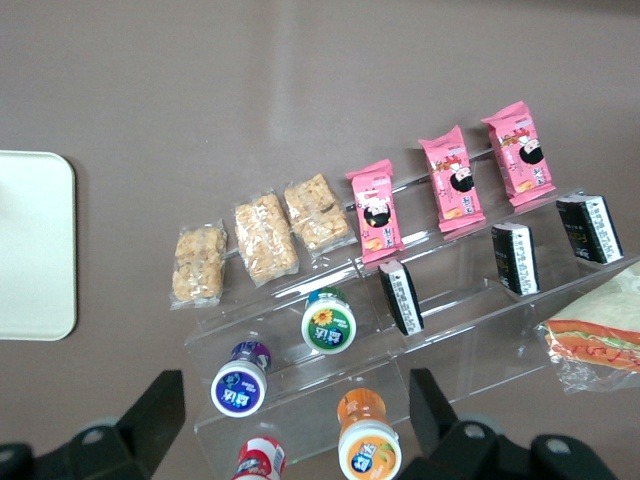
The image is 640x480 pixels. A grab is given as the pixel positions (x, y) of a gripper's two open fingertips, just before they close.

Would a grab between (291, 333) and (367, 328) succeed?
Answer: Yes

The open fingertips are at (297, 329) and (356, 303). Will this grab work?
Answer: Yes

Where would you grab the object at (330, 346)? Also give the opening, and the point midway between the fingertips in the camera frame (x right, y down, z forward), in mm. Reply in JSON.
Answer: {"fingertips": [[294, 322], [363, 317]], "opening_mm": 74, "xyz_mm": [5, 85, 415]}

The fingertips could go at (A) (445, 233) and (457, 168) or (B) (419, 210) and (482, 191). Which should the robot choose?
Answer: B

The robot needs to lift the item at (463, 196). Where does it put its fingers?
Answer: [[418, 187], [475, 181]]

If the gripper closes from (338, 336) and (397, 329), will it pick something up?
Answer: No

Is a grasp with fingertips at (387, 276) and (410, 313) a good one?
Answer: No

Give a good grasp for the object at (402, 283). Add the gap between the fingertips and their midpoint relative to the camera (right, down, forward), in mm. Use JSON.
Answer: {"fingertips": [[377, 301], [420, 288]], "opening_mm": 51, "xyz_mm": [86, 63, 445]}

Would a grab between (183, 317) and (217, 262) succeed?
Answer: No

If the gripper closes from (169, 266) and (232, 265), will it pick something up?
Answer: Yes

